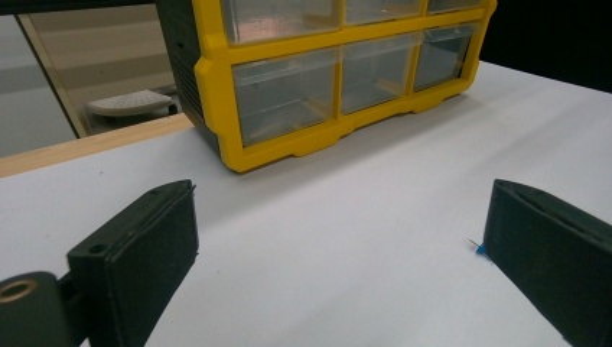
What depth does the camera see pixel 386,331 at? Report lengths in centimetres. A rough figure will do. 18 centimetres.
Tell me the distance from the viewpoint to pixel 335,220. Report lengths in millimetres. 260 millimetres.
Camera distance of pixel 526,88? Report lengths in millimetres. 491 millimetres.
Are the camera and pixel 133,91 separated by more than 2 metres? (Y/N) N.
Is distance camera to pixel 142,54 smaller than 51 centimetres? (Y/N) N.
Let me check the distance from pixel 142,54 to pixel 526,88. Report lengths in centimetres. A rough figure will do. 124 centimetres.
